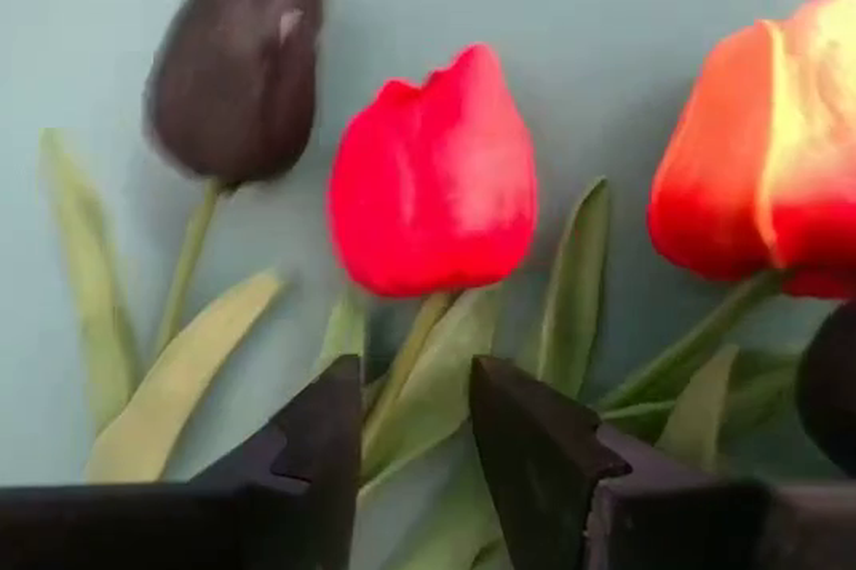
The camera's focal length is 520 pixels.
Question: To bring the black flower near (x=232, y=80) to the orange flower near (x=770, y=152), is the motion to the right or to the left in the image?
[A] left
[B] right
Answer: [B]

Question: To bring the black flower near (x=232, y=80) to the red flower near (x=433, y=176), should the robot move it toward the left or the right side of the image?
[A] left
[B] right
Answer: [B]

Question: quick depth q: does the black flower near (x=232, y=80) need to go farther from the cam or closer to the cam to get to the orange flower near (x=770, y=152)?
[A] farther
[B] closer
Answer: [B]

